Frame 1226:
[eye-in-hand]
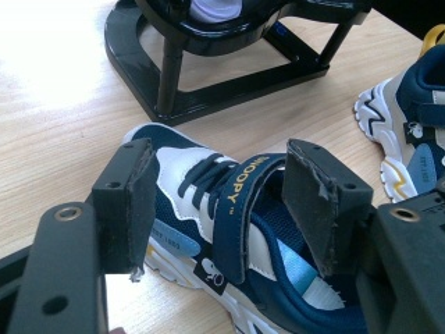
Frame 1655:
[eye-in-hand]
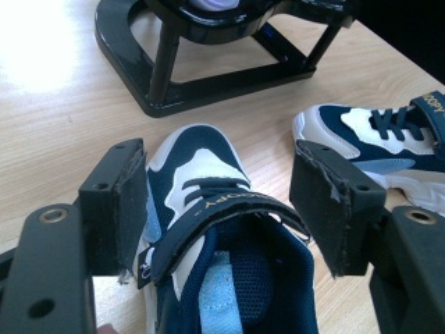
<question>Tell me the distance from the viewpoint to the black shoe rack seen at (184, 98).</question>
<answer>30.3 centimeters</answer>
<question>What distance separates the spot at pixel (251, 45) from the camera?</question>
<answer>43.3 centimeters</answer>
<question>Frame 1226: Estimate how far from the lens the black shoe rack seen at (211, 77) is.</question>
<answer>36.0 centimeters</answer>
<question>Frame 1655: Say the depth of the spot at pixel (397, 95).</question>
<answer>49.1 centimeters</answer>
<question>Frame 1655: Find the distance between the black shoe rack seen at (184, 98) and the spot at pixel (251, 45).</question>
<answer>18.4 centimeters</answer>
